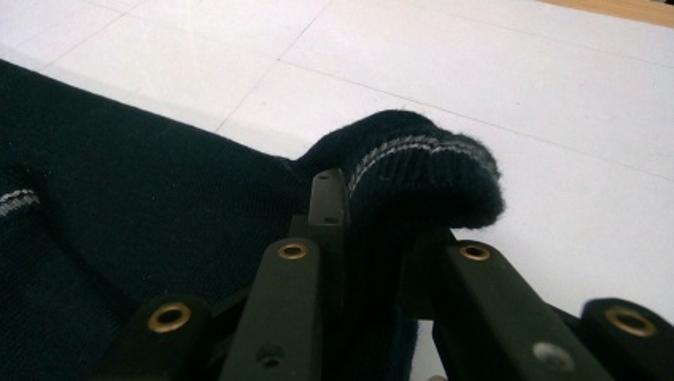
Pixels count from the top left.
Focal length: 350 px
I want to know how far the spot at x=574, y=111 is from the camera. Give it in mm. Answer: around 197 mm
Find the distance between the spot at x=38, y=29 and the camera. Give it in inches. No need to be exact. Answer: around 9 in
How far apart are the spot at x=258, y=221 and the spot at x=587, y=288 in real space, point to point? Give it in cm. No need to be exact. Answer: around 14 cm
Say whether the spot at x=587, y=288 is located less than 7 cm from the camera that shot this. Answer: no
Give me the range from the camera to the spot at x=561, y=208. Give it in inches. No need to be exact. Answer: around 6 in
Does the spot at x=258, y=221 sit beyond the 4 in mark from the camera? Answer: yes
